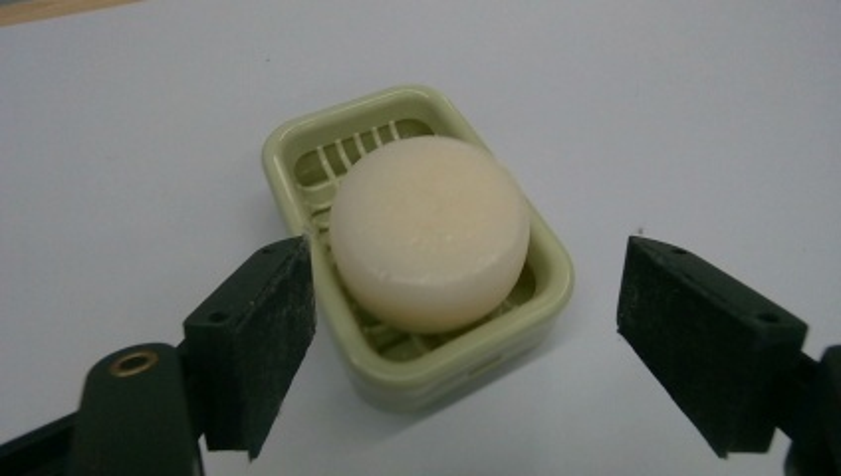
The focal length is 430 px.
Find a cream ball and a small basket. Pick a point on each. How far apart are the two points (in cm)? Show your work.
Cream ball: pixel (431, 209), depth ≈ 13.9 cm
Small basket: pixel (409, 367), depth ≈ 12.9 cm
Offset in the image plane ≈ 4.9 cm
Depth offset = 13.9 - 12.9 = 1.0 cm
Straight-line distance = √(offset in the image plane² + depth offset²) = √(4.9² + 1.0²) = 5.0 cm
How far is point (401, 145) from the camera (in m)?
0.156
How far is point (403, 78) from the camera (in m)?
0.245
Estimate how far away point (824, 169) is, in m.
0.216
